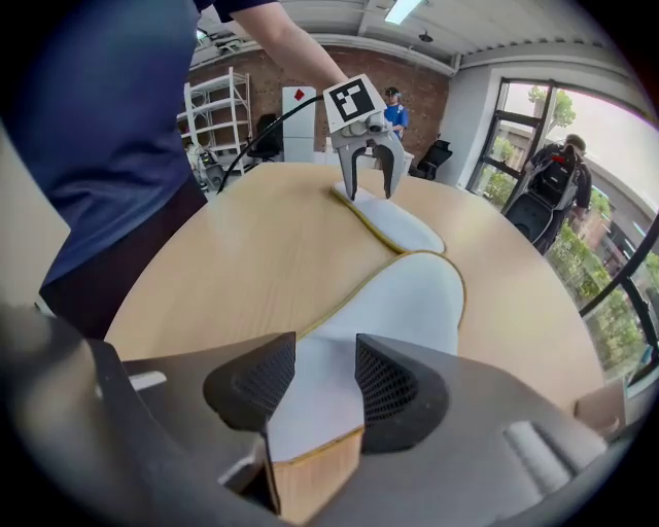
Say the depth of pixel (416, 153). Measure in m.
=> 2.718 m
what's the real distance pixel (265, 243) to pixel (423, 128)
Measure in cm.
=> 393.7 cm
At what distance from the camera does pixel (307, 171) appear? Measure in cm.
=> 42.7 cm
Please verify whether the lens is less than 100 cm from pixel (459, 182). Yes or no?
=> No
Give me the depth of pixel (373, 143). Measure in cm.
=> 20.7 cm
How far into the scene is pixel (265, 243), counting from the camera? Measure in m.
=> 0.194 m
